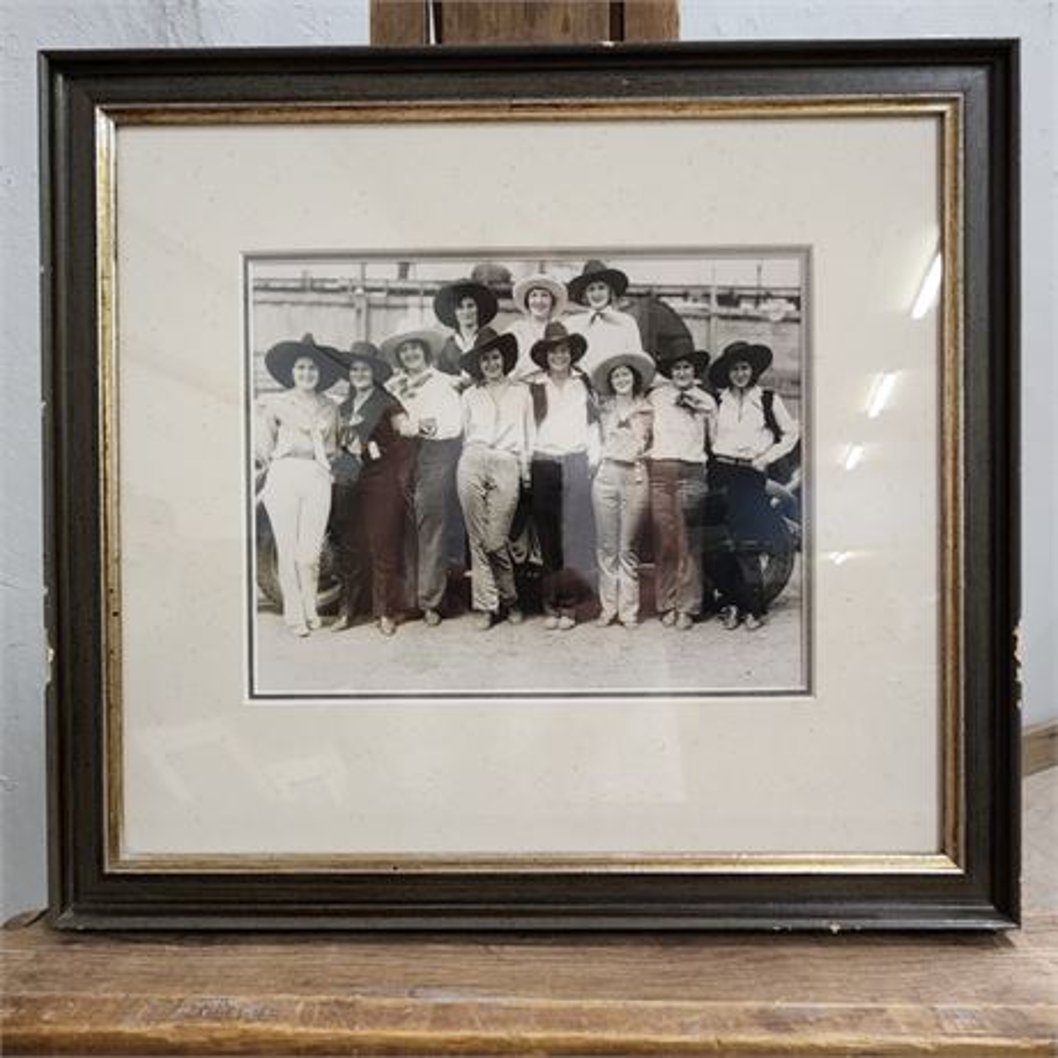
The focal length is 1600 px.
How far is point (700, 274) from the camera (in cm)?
70.1
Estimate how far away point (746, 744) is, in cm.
70.2
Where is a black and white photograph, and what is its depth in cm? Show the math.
Location: (527, 472)
Endpoints: (247, 477), (803, 472)
Size in the image = √((803 - 247)² + (477 - 472)²) = 556 px
Physical size ≈ 24.5 cm
Depth = focal length × physical size / size in the image = 1600 × 24.5 / 556 = 70.5 cm
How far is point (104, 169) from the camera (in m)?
0.706
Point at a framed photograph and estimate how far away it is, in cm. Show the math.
Location: (532, 491)
Endpoints: (49, 491), (1015, 484)
Size in the image = √((1015 - 49)² + (491 - 484)²) = 966 px
Physical size ≈ 42.5 cm
Depth = focal length × physical size / size in the image = 1600 × 42.5 / 966 = 70.4 cm
